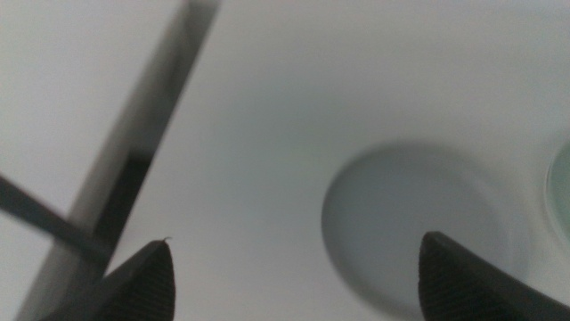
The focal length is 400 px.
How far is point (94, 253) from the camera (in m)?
0.357
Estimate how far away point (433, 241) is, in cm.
10.9
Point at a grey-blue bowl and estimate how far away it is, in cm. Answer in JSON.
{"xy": [410, 222], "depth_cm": 37.8}
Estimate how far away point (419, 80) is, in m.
0.460
